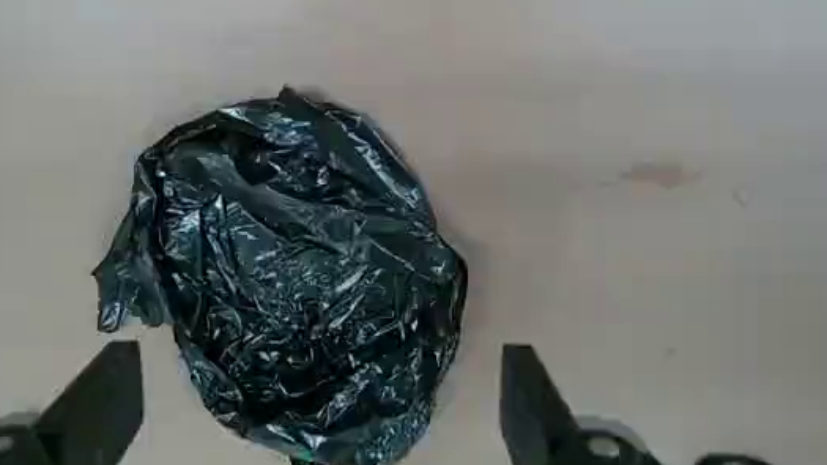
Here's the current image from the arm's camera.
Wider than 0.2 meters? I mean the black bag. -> yes
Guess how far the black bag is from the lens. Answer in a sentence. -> Seen from the camera, the black bag lies at a depth of 0.644 meters.
